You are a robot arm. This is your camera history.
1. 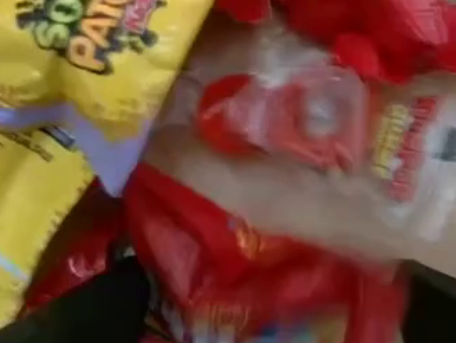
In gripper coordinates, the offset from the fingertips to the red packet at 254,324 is 0.005 metres left, 0.003 metres down and 0.017 metres back.
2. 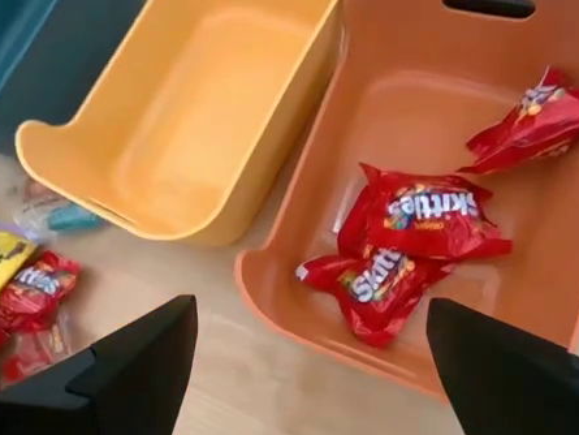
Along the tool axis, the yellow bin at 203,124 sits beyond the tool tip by 0.227 metres.
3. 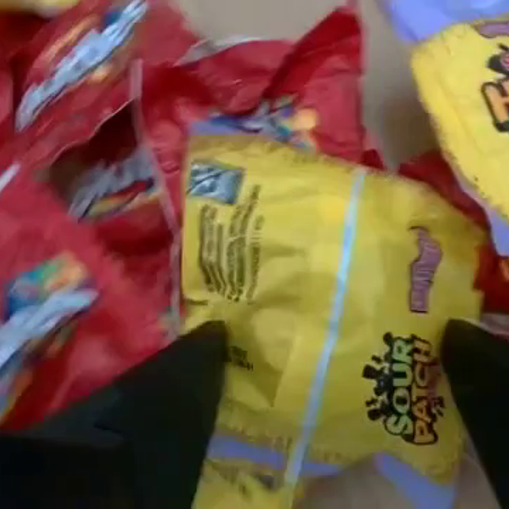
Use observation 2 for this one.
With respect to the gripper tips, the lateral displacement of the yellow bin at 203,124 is 0.064 metres left.
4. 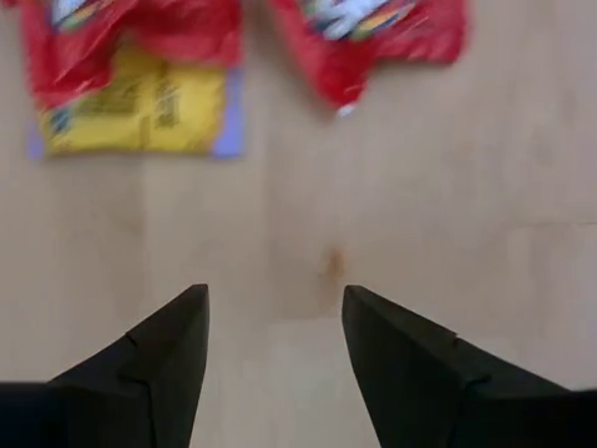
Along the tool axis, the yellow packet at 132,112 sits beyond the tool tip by 0.047 metres.
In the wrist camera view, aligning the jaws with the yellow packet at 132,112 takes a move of 0.048 metres left and 0.043 metres up.
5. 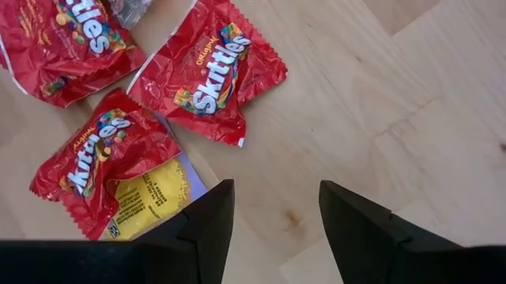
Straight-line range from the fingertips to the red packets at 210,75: 0.075 metres.
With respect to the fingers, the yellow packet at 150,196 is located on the left.
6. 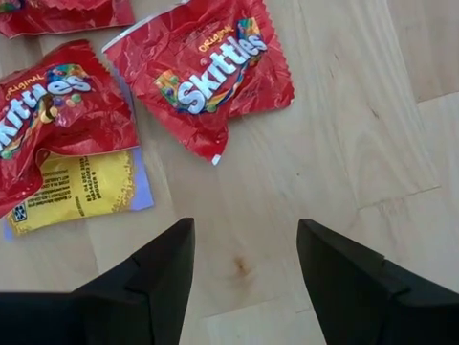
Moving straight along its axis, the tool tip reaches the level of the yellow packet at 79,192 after 0.040 metres.
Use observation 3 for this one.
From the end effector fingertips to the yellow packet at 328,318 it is 0.020 metres.
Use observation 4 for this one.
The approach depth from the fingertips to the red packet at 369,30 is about 0.048 metres.
